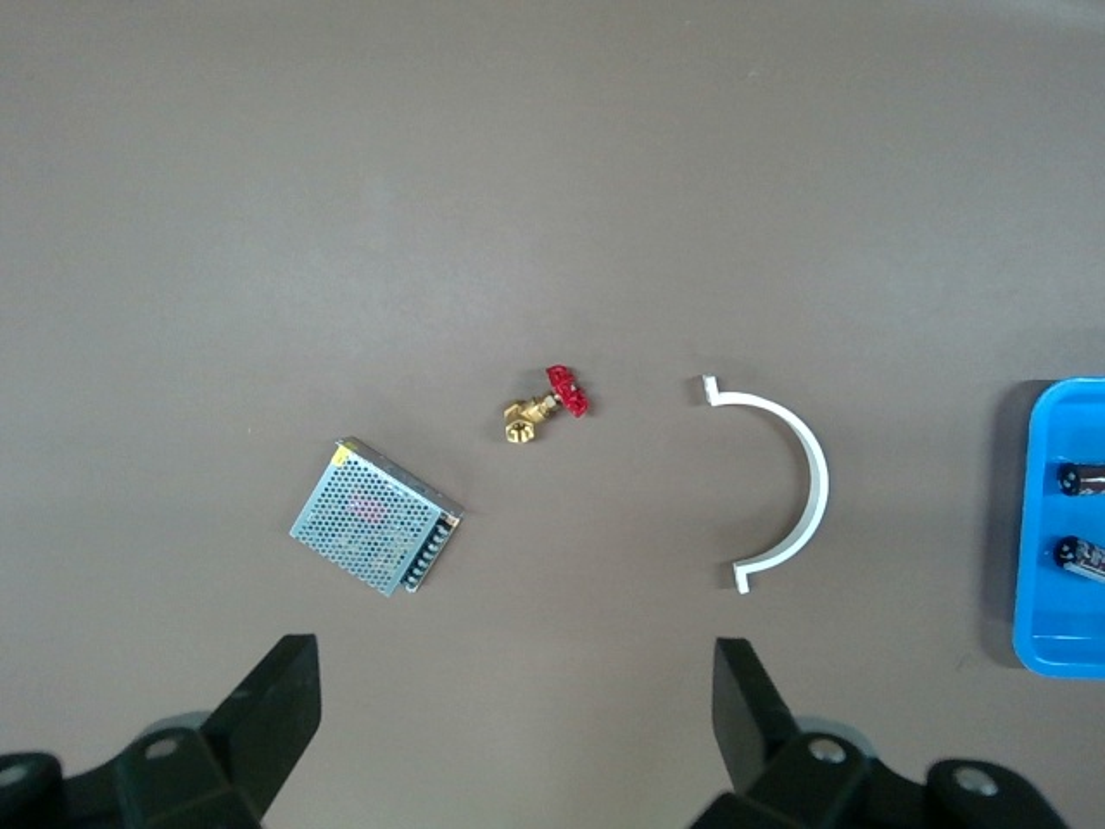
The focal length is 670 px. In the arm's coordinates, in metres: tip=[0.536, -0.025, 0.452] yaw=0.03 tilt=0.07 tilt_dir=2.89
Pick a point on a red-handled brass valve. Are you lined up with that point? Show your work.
Red-handled brass valve: pixel (524, 415)
Going straight down, the gripper lands at: (580, 454)
Error right in the picture ≈ -0.047 m
Error up in the picture ≈ 0.038 m
Picture right, in the arm's axes = (cos(yaw), sin(yaw)) = (cos(0.03), sin(0.03)) = (1.000, 0.030)
Picture up, in the arm's axes = (-sin(yaw), cos(yaw)) = (-0.030, 1.000)
Move = error right × picture right + error up × picture up = -0.047 × (1.000, 0.030) + 0.038 × (-0.030, 1.000) = (-0.048, 0.037) m
Target = tip + move = (0.536, -0.025) + (-0.048, 0.037) = (0.488, 0.012) m
Distance to move = √((-0.048)² + 0.037²) = 0.061 m
Lined up (within 0.02 m)? 0.061 ≥ 0.02, so no
